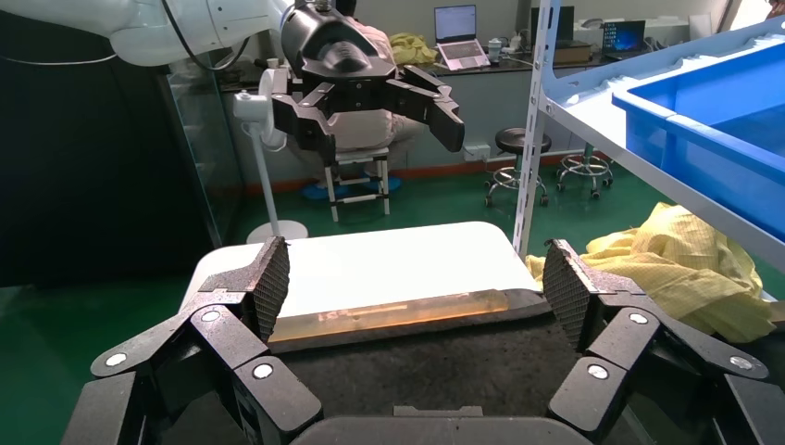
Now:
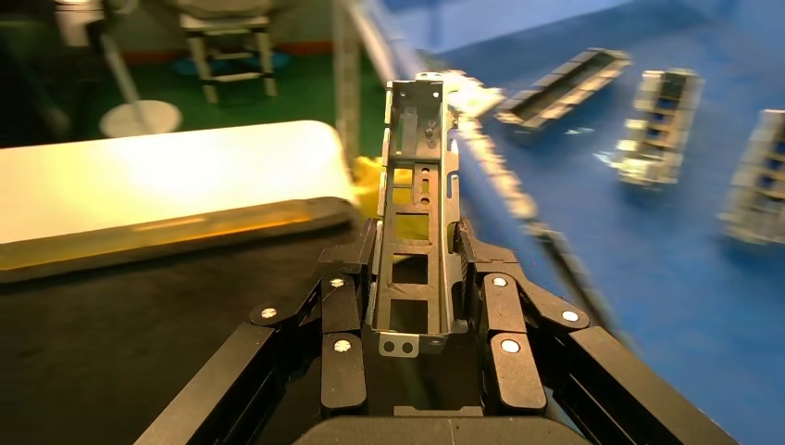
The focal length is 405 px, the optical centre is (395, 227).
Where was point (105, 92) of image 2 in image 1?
[249, 215]
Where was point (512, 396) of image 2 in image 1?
on the gripper
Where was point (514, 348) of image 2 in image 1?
on the gripper
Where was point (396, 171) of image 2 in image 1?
moved
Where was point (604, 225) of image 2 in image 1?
out of view
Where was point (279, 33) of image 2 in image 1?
[393, 161]
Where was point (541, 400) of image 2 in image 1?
on the gripper
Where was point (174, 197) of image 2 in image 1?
[373, 287]
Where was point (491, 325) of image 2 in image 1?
on the gripper
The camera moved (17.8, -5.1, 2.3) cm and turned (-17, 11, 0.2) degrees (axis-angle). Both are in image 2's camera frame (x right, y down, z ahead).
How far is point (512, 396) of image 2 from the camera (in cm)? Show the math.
Same point in image 1: it moves with the camera, so can't triangulate
Estimated depth ≈ 7.3 cm
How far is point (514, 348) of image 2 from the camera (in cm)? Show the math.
Same point in image 1: it moves with the camera, so can't triangulate
Estimated depth ≈ 8.4 cm
